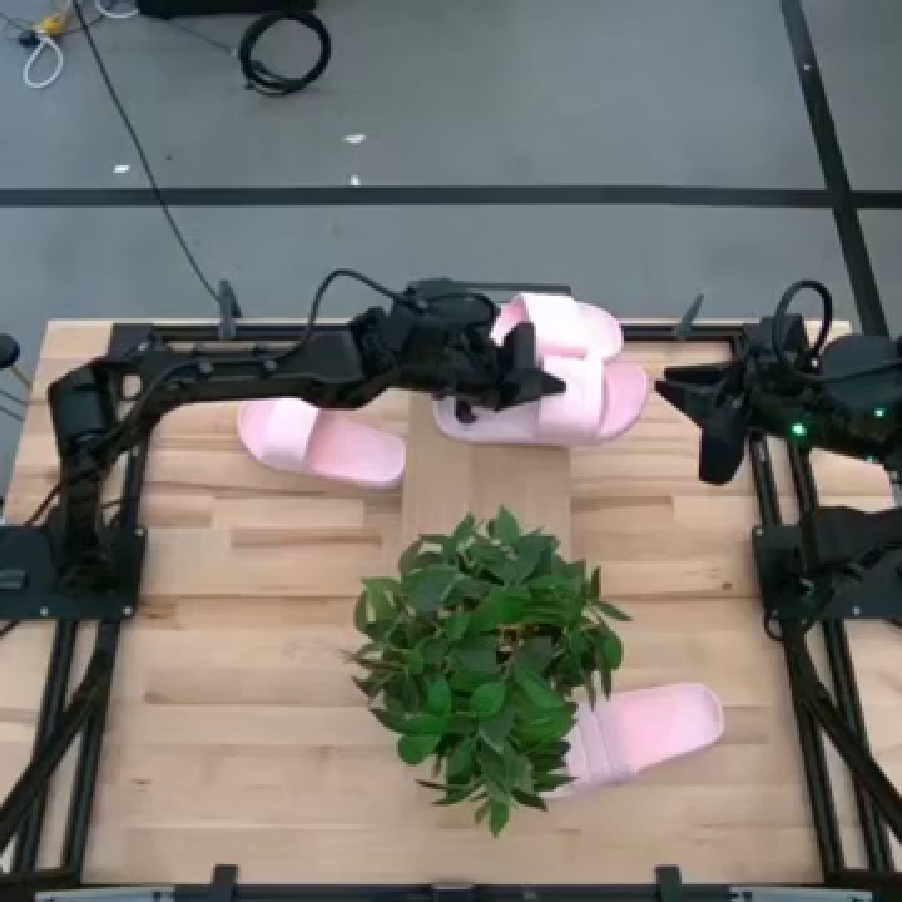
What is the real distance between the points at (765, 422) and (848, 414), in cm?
8.6
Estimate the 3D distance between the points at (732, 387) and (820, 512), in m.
0.275
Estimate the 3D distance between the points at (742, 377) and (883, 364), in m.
0.160
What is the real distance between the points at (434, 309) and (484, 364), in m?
0.108
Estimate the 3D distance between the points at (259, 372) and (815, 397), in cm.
48.9
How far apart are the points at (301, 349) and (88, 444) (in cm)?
21.3
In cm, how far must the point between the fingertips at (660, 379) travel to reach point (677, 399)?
3.4
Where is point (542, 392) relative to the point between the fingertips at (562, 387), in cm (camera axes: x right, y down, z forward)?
-2.6, 0.8, -2.5
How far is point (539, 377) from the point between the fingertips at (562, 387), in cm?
3.8
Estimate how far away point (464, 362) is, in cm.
83.9
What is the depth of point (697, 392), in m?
0.713
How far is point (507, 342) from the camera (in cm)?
80.1
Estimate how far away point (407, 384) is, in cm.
83.5
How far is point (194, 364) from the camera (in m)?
0.721
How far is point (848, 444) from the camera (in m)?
0.654
